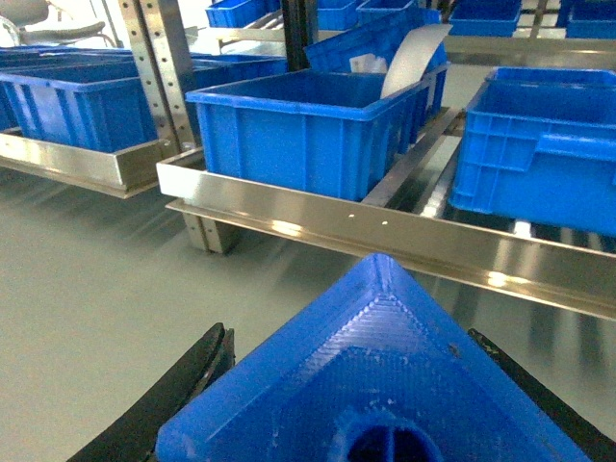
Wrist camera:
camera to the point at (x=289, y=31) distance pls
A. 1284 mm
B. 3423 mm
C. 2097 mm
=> A
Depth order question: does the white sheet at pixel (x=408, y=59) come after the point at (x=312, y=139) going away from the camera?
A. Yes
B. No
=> A
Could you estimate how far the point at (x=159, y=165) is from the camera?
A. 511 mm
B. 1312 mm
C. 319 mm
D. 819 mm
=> D
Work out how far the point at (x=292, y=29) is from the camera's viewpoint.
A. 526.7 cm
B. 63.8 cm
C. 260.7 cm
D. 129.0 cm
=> D
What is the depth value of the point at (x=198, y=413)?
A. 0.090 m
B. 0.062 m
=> B
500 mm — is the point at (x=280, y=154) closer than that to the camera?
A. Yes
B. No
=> B
